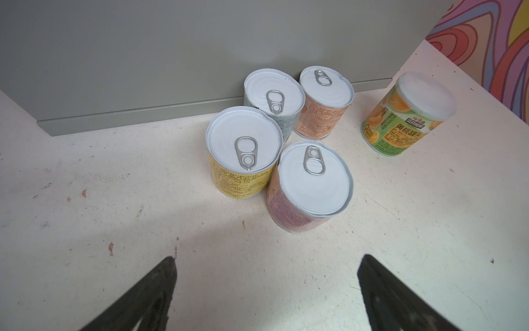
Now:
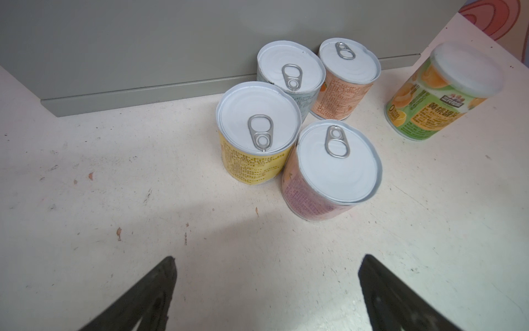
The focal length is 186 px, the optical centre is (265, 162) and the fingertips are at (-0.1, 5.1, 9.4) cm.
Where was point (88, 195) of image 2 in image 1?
[81, 212]
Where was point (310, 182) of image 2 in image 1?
[289, 197]
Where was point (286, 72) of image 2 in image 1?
[270, 97]
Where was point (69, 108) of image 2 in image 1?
[64, 128]
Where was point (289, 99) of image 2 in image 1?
[272, 122]
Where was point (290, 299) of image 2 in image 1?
[274, 306]
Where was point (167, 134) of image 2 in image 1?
[159, 152]
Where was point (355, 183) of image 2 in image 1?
[329, 197]
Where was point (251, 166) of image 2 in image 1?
[238, 183]
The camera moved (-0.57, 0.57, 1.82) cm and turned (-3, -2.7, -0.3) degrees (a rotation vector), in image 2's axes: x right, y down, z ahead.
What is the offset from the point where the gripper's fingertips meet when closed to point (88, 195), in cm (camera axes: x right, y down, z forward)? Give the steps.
In image 1: (81, 212)
Lens distortion: small
With the camera's turn undone = (81, 212) rotated by (3, 2.7, 0.3) degrees = (99, 199)
Disparity in x = 99 - 88 = 11 px
Pixels from centre = 99 - 265 = -166 px
Depth = (focal length × move right - pixels from centre × move ahead) / disparity = (186 × (-0.57) - (-166) × 1.82) / 11 = (-106.02 - (-302.12)) / 11 = 196.1 / 11 = 17.8 cm
Right of the camera ≈ -17.1 cm
Down from the camera ≈ 3.0 cm
From the fingertips = (right, down, depth) - fingertips = (-17.1, 3.0, 17.8) - (-0.1, 5.1, 9.4) = (-17.0, -2.1, 8.4) cm
Between the fingers? no
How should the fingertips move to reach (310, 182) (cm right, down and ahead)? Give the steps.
In image 1: (289, 197)
Lens distortion: small
With the camera's turn undone = (289, 197) rotated by (3, 2.7, 0.3) degrees = (298, 187)
Disparity in x = 298 - 310 = -12 px
Pixels from centre = 298 - 265 = 33 px
Depth = (focal length × move right - pixels from centre × move ahead) / disparity = (186 × (-0.57) - 33 × 1.82) / (-12) = (-106.02 - 60.06) / (-12) = -166.08 / (-12) = 13.8 cm
Right of the camera = (x - centre x) × depth / focal length = (310 - 265) × 13.8 / 186 = 3.3 cm
Down from the camera = (y - centre y) × depth / focal length = (182 - 162) × 13.8 / 186 = 1.5 cm
From the fingertips = (right, down, depth) - fingertips = (3.3, 1.5, 13.8) - (-0.1, 5.1, 9.4) = (3.4, -3.6, 4.4) cm
Between the fingers? no
